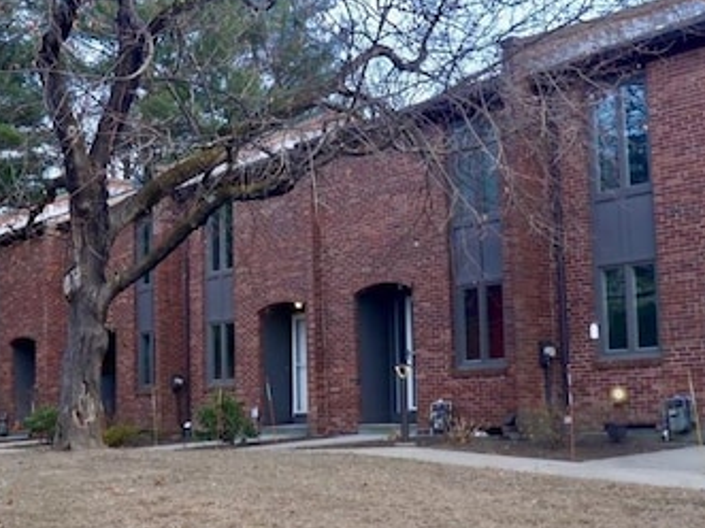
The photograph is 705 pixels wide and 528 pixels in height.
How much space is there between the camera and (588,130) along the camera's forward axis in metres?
15.6

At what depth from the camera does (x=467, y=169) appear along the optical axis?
17.1m

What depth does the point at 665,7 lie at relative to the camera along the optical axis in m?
17.3

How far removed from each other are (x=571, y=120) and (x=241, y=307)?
33.4 ft

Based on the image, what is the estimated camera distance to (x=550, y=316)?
17093mm

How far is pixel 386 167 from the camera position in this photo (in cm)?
1891

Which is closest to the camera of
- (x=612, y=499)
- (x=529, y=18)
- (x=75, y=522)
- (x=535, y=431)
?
(x=75, y=522)

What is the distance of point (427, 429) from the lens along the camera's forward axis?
58.5ft

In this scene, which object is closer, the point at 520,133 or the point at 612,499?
the point at 612,499

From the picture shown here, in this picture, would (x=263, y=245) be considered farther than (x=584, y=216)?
Yes

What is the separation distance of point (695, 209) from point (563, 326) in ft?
8.30

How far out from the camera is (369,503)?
868cm

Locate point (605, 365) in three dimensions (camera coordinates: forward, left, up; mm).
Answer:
(16259, -3458, -1391)

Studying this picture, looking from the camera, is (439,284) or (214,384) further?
(214,384)

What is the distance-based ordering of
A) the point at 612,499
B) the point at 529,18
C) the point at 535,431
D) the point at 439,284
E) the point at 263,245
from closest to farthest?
the point at 612,499, the point at 529,18, the point at 535,431, the point at 439,284, the point at 263,245

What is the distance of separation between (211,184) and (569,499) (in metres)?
5.84

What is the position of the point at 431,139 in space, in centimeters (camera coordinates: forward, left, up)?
(1230, -81, 129)

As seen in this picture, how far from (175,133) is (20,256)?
54.9 ft

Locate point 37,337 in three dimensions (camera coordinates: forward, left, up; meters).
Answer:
(26.80, 7.32, -1.70)

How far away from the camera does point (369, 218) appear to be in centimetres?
1933

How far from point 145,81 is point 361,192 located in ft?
24.4

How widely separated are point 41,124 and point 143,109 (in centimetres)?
139

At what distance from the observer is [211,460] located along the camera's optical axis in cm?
1145
